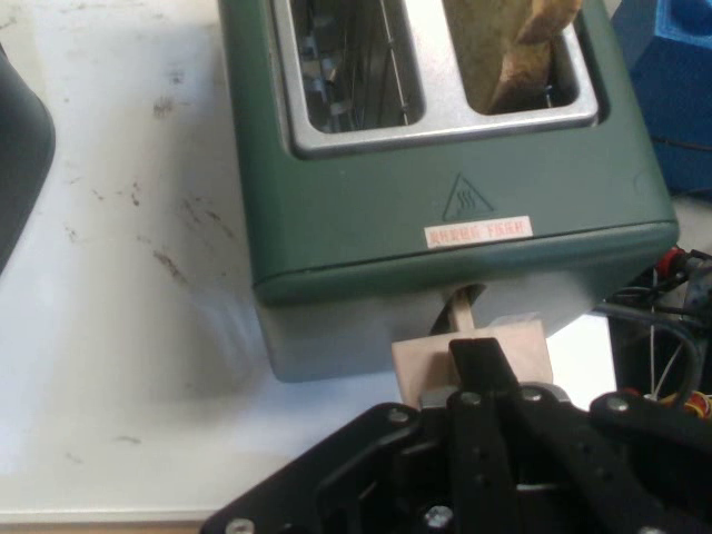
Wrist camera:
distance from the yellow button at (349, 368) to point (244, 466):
Can't see any yellow button.
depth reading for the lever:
166 millimeters.
